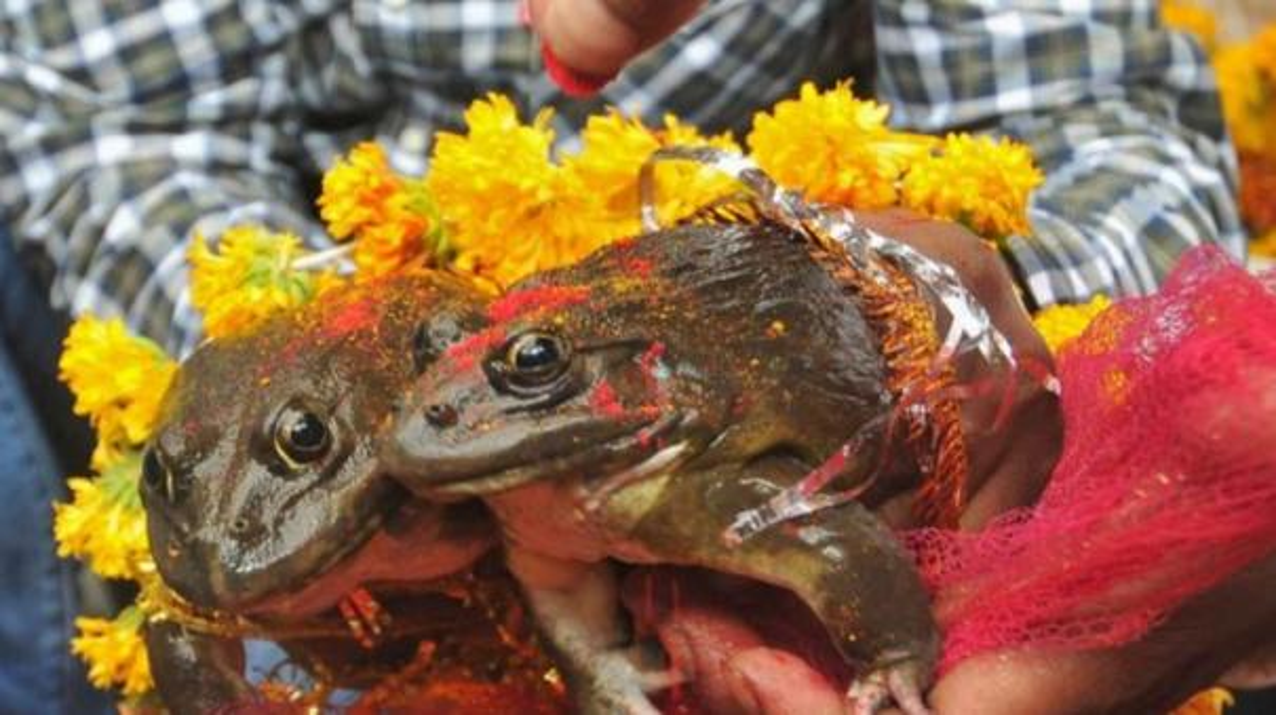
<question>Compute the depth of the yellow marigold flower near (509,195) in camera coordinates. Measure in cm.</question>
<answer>64.2 centimeters</answer>
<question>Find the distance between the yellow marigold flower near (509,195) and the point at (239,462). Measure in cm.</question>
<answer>13.5 centimeters</answer>
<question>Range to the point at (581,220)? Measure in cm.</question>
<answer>64.1 centimeters</answer>
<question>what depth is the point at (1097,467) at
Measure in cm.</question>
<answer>53.3 centimeters</answer>
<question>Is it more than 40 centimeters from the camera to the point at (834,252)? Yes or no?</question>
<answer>Yes</answer>
